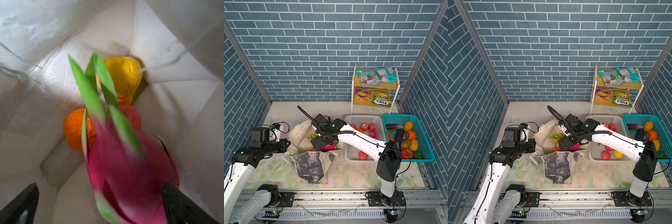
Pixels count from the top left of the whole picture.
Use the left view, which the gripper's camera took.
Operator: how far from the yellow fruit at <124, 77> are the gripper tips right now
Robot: It's 13.1 centimeters.
